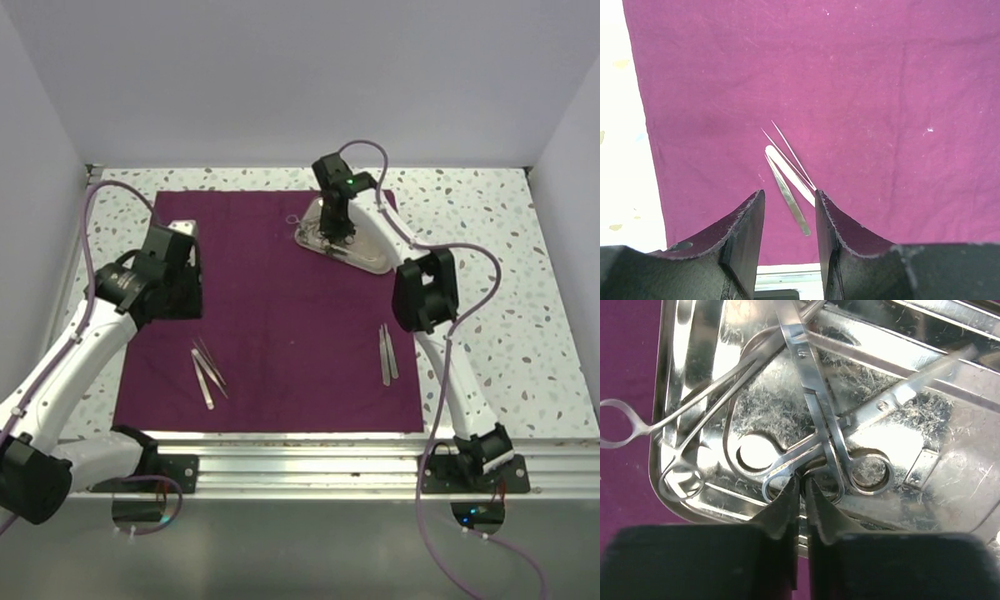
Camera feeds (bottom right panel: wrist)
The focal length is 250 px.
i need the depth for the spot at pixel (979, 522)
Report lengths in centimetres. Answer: 15.6cm
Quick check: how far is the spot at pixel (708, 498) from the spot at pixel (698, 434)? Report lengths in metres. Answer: 0.043m
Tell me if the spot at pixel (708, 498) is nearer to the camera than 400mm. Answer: Yep
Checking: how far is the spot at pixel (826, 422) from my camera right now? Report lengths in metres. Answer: 0.135m
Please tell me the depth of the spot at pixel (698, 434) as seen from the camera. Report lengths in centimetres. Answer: 14.4cm
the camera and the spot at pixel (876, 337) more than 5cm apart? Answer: Yep
